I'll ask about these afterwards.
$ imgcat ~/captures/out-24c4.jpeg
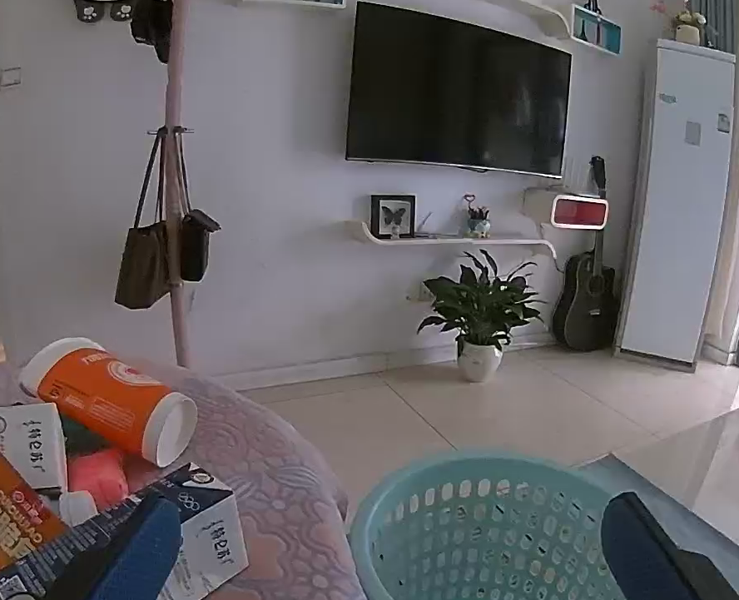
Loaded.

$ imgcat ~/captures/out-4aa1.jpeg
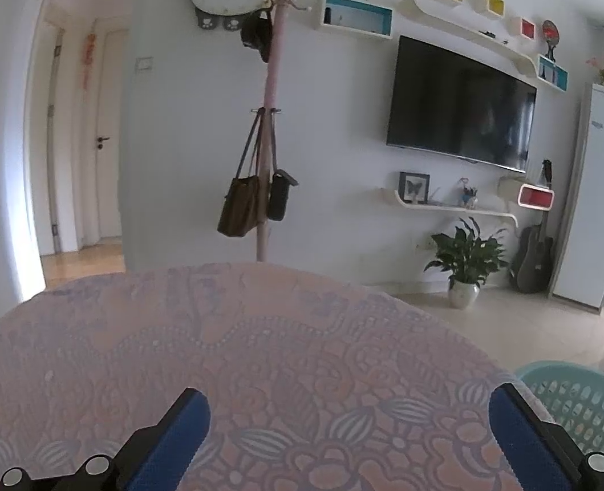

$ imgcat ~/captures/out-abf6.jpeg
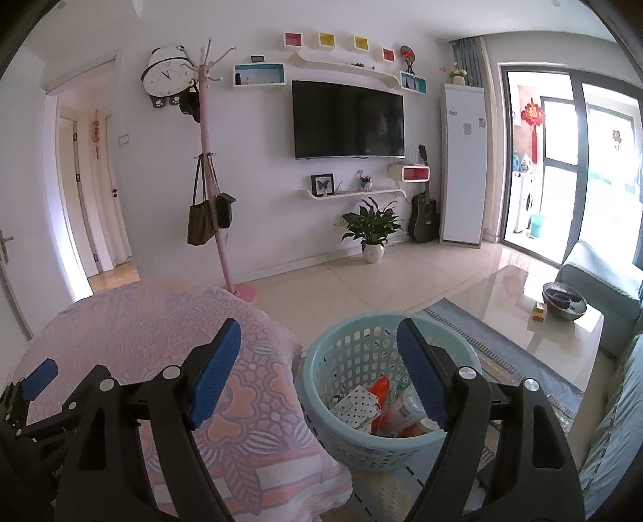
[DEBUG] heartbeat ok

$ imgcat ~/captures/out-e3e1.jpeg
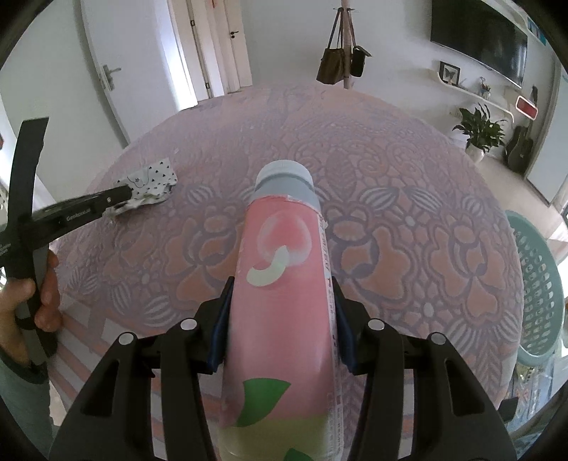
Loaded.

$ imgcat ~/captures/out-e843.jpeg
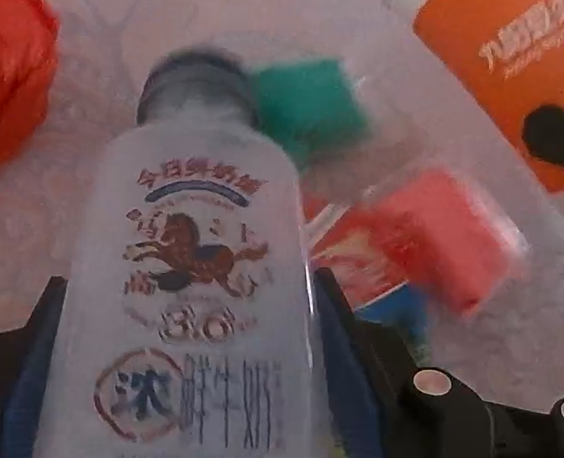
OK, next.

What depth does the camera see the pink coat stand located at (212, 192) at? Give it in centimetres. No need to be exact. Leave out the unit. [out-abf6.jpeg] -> 133
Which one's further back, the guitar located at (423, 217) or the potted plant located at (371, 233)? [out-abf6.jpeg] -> guitar
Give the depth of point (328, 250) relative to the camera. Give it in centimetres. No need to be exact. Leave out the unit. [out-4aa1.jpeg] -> 185
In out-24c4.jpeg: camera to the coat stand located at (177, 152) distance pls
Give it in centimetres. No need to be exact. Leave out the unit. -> 142
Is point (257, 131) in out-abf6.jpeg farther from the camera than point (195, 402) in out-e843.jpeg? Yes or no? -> yes
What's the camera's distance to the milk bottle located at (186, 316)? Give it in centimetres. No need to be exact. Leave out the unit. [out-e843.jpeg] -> 9
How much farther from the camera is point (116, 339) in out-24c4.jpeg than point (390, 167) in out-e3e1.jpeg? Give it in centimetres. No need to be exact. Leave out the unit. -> 150
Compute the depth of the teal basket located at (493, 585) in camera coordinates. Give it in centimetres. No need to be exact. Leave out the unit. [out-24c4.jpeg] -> 49
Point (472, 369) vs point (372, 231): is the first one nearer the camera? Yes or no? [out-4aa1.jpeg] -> yes
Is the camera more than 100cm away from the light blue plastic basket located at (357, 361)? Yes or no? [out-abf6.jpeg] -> no
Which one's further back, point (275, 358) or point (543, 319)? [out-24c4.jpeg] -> point (543, 319)
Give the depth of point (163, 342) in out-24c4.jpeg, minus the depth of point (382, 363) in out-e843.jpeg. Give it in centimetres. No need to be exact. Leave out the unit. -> 165
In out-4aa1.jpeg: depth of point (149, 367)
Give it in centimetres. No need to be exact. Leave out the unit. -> 24
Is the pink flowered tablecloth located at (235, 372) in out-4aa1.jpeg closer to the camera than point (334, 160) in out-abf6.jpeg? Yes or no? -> yes
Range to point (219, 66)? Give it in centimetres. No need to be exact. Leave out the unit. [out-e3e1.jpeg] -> 225
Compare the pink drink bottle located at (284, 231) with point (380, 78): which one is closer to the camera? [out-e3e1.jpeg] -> pink drink bottle located at (284, 231)
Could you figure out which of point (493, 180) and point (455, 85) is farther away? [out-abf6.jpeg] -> point (493, 180)
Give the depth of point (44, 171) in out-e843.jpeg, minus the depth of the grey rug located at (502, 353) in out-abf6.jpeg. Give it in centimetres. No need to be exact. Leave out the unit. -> -41
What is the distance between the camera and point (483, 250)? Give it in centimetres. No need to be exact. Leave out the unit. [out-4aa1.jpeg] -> 177
